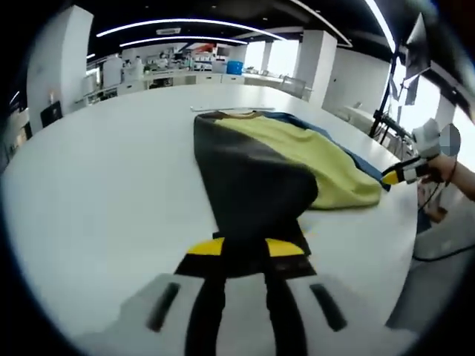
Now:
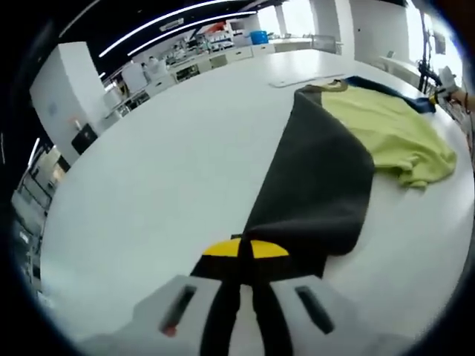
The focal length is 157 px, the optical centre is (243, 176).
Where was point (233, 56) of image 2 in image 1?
[203, 79]
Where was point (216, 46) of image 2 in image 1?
[198, 66]
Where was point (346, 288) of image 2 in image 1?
[124, 268]
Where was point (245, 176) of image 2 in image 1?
[114, 170]
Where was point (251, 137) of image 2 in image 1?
[136, 144]
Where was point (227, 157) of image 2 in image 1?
[114, 155]
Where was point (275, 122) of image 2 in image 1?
[161, 136]
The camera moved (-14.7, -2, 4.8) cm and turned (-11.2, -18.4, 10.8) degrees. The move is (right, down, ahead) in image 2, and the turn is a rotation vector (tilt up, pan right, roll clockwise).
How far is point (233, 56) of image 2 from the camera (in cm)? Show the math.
In image 1: (203, 79)
Lens distortion: too large to triangulate
Depth ≈ 174.3 cm
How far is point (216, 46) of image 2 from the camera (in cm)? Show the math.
In image 1: (198, 66)
Lens distortion: too large to triangulate
Depth ≈ 412.9 cm
